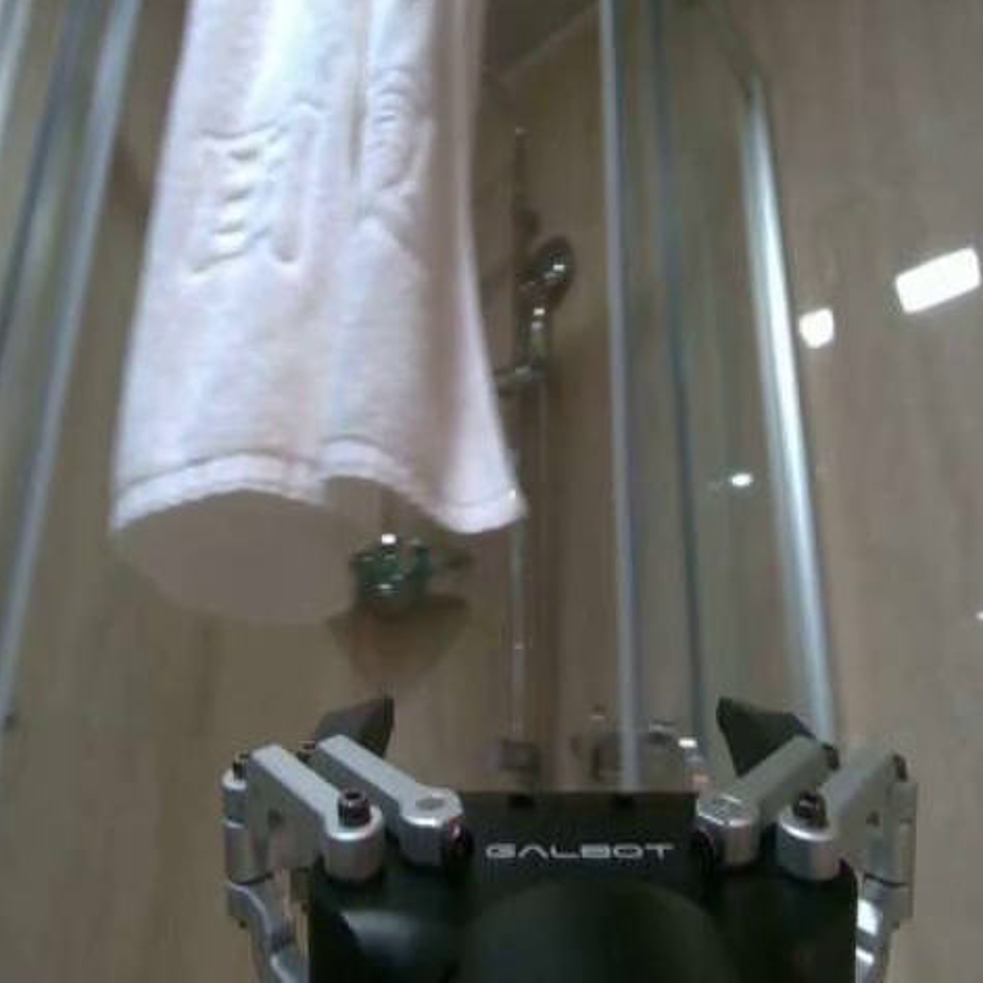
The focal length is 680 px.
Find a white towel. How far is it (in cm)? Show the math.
Location: (309, 372)
Edge pixels: (140, 301), (476, 301)
Size in pixels = 476 - 140 = 336 px
Physical size ≈ 20.7 cm
Distance from the camera = focal length · physical size / size in pixels = 680 · 20.7 / 336 = 41.9 cm
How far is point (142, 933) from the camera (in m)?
0.992
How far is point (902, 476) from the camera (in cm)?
90.2
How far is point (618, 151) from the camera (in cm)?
73.0
